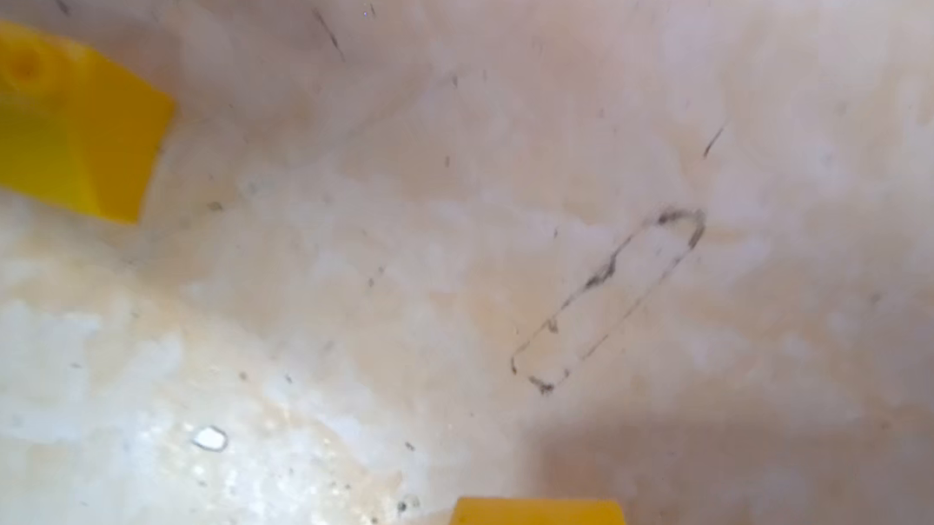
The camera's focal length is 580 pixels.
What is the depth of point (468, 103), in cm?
14.9
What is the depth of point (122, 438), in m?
0.142
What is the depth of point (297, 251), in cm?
14.6
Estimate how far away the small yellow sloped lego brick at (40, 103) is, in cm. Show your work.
Physical size ~ 3.6 cm
Edges: (13, 188), (62, 37)
Apparent size = sqrt((62 - 13)**2 + (188 - 37)**2) = 159 px
Distance = focal length * physical size / apparent size = 580 * 3.6 / 159 = 13.1 cm
